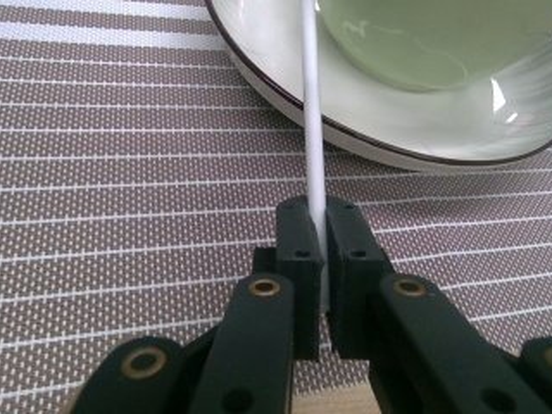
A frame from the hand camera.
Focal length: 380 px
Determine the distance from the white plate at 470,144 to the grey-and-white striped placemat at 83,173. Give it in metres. 0.160 metres.
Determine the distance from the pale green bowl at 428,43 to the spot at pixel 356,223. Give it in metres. 0.089 metres.
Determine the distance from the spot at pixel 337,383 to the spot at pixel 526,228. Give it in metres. 0.113 metres.
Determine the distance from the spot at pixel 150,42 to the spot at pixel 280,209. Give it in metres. 0.121 metres.
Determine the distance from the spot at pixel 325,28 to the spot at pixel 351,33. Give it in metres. 0.033 metres.
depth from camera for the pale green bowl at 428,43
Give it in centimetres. 13.9 centimetres.
